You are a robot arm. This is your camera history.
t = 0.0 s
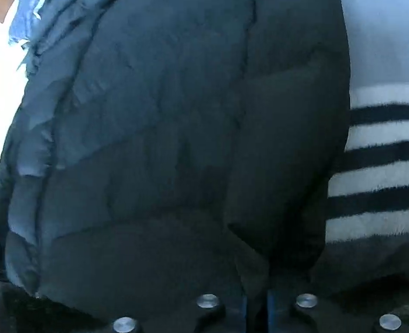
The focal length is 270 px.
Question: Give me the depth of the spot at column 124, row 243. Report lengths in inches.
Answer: roughly 6.7 inches

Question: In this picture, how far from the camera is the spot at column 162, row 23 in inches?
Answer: roughly 8.3 inches

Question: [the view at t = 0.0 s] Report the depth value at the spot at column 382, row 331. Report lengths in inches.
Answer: roughly 2.1 inches

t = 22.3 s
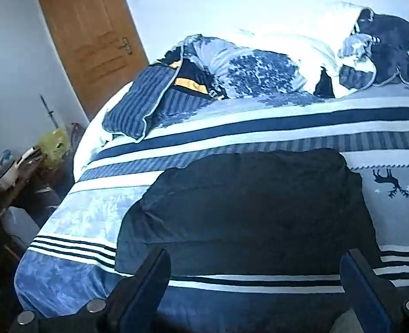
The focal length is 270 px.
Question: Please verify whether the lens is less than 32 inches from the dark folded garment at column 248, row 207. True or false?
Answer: true

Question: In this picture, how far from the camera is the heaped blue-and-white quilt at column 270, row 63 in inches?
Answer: roughly 41.0 inches

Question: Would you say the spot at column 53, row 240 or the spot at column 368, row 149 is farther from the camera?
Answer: the spot at column 53, row 240

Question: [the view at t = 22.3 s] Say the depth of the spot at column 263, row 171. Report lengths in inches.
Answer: roughly 21.5 inches

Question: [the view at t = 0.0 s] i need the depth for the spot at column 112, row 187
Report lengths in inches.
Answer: roughly 7.5 inches

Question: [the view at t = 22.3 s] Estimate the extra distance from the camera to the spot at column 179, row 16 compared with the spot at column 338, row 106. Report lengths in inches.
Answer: roughly 45.0 inches

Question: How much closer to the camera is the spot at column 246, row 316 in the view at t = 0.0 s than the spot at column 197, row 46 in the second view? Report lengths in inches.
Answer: 46.1 inches

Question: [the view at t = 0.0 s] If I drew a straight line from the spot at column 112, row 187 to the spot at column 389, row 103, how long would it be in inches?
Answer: roughly 7.5 inches

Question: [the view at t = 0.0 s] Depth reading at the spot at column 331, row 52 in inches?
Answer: roughly 4.9 inches

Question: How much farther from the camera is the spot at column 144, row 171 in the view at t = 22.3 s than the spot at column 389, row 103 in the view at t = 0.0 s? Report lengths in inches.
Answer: 32.0 inches

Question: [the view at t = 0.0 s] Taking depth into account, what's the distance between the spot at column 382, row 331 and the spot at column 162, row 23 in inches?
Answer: roughly 9.9 inches

